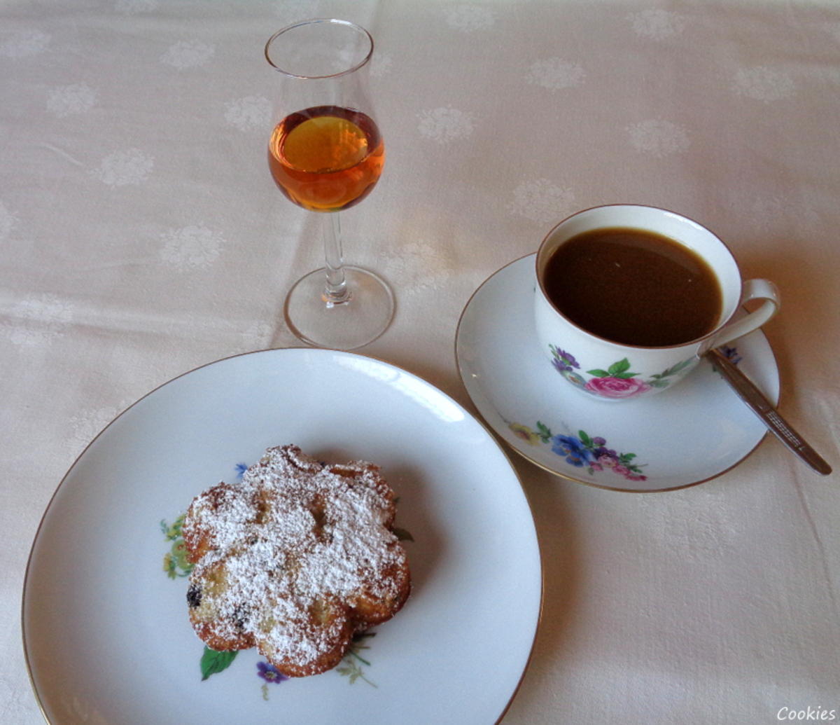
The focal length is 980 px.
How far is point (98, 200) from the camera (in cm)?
52.3
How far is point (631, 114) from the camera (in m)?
0.561
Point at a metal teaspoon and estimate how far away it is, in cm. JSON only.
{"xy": [768, 412], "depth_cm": 41.3}
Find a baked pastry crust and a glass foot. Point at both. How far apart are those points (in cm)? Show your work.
Baked pastry crust: at (295, 560), depth: about 37.0 cm
Glass foot: at (341, 314), depth: about 48.0 cm
Gap across the image: about 9.8 cm
Depth gap = 48.0 - 37.0 = 11.0 cm
Straight-line distance = sqrt(gap across the image^2 + depth gap^2) = sqrt(9.8^2 + 11.0^2) = 14.7 cm
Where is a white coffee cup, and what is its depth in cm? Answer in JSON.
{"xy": [638, 361], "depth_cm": 39.9}
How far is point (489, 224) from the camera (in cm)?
51.5
